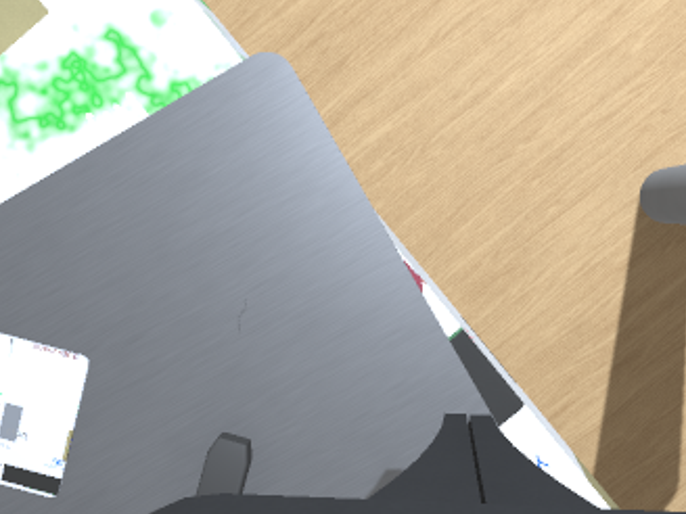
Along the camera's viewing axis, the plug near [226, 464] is 215 mm out.
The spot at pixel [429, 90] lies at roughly 934 mm from the camera.
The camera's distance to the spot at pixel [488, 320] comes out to 947 mm.
